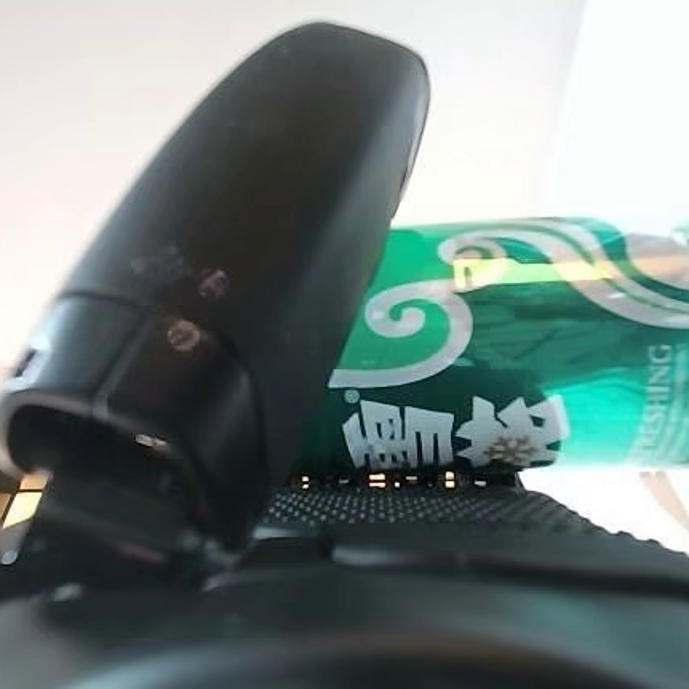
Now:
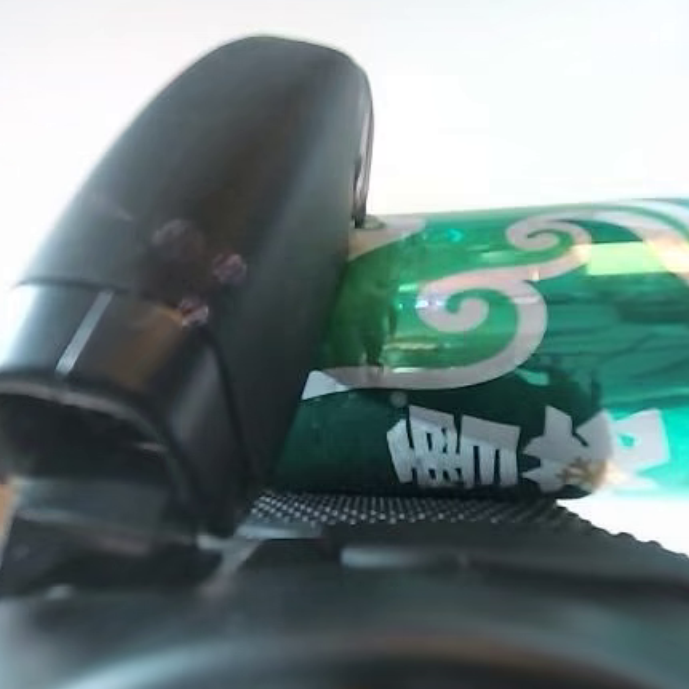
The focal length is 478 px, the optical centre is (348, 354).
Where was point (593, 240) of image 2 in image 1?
moved
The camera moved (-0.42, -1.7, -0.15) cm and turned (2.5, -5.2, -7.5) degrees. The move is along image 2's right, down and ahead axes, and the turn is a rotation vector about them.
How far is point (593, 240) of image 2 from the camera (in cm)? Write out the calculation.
Same point in image 1: it moved, so can't triangulate
Depth ≈ 7.7 cm
